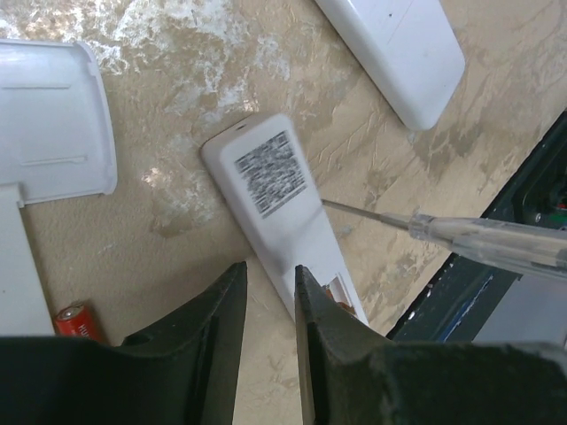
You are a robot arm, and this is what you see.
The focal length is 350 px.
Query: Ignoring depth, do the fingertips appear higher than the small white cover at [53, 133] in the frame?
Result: Nope
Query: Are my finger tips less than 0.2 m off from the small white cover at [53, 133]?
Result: Yep
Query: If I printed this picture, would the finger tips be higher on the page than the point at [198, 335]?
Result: Yep
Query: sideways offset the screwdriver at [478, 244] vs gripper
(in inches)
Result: right: 2.2
